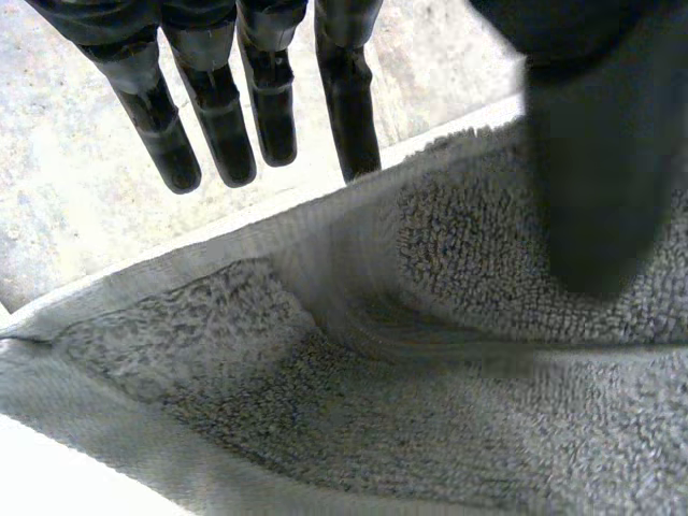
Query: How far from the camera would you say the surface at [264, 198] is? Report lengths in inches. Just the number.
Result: 22.9
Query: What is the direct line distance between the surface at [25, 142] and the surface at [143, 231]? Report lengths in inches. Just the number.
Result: 6.4
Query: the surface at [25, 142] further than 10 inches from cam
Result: yep
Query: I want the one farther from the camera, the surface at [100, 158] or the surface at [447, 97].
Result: surface at [447, 97]
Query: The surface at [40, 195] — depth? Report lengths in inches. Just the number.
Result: 20.1
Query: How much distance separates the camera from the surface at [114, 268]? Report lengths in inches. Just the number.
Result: 21.8
